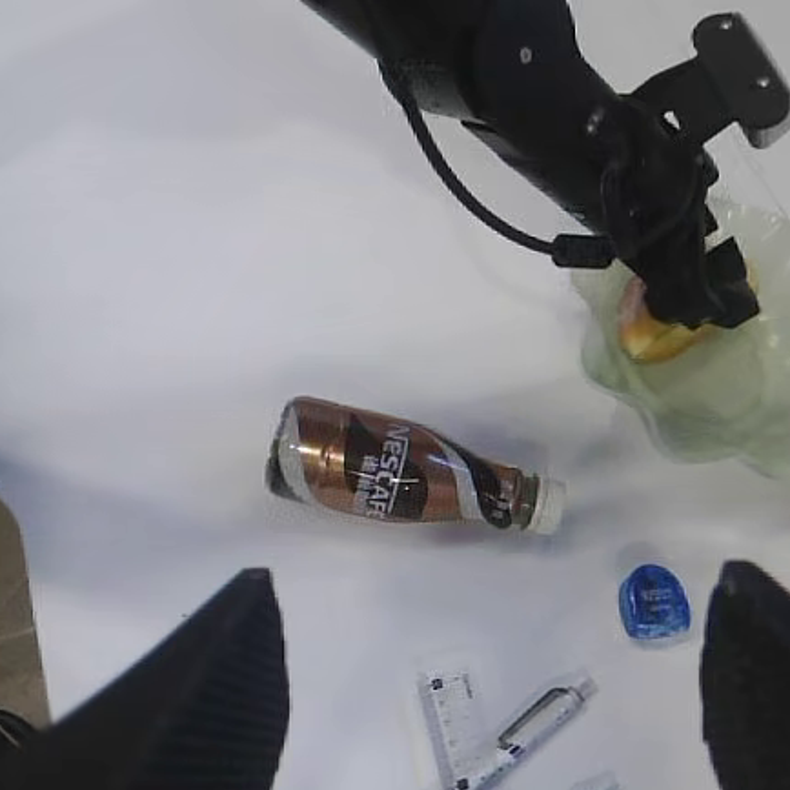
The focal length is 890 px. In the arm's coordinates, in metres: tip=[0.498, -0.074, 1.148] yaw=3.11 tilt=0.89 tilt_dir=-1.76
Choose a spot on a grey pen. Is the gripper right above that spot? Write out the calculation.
Grey pen: pixel (559, 705)
Spot straight below the gripper: (340, 772)
Gap right in the picture: about 0.113 m
Gap up in the picture: about 0.032 m
Picture right, in the arm's axes = (cos(yaw), sin(yaw)) = (cos(3.11), sin(3.11)) = (-1.000, 0.032)
Picture up, in the arm's axes = (-sin(yaw), cos(yaw)) = (-0.032, -1.000)
Move = gap right * picture right + gap up * picture up = 0.113 * (-1.000, 0.032) + 0.032 * (-0.032, -1.000) = (-0.114, -0.028) m
Target = tip + move = (0.498, -0.074) + (-0.114, -0.028) = (0.384, -0.102) m
Length of the move = sqrt((-0.114)^2 + (-0.028)^2) = 0.117 m
Lined up (within 0.02 m)? 0.117 >= 0.02, so no
